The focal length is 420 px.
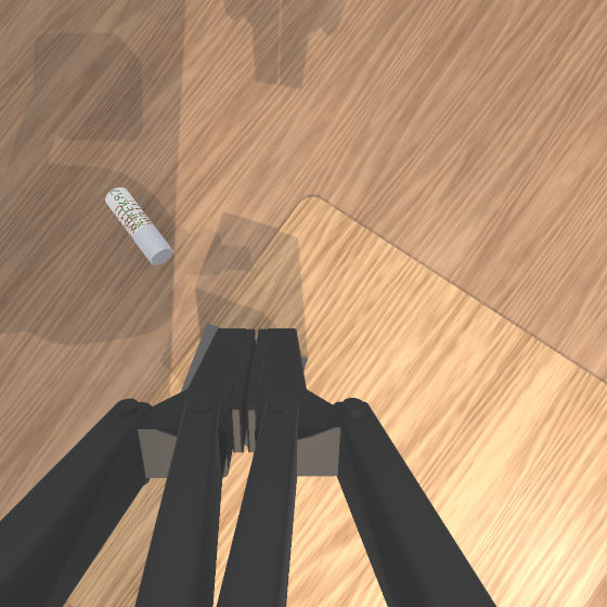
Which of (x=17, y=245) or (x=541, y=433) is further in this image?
(x=17, y=245)

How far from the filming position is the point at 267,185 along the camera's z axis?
246mm

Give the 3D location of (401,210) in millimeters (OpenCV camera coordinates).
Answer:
(54, -51, 232)

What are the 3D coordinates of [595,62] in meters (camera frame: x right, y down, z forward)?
(0.161, -0.133, 0.231)

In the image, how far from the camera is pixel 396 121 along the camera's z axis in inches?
9.51

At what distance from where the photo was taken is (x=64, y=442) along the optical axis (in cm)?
23.8

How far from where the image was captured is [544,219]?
221 millimetres

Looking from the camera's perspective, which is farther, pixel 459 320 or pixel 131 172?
pixel 131 172

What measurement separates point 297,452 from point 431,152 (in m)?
0.203

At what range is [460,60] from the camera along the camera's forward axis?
24.2 cm

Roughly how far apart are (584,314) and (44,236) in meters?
0.310

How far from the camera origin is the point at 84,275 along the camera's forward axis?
0.253 meters

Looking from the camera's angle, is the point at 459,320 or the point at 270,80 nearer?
the point at 459,320

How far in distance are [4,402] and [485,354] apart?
27.2cm

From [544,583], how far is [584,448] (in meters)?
0.064

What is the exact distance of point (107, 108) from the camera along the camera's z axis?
271 millimetres

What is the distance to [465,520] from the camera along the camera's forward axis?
0.660 ft
